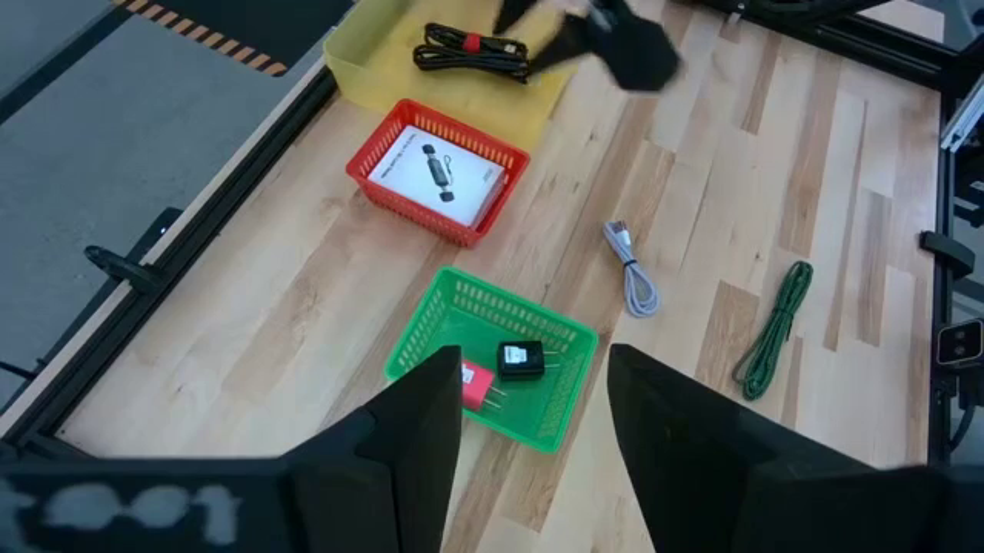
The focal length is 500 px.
- Right or left: which way to slide the gripper toward the white printed card located at column 443, row 171?
- Left
- Along the approach axis only, how far from the fingertips to the white printed card located at column 443, row 171 (mm)?
- 423 millimetres
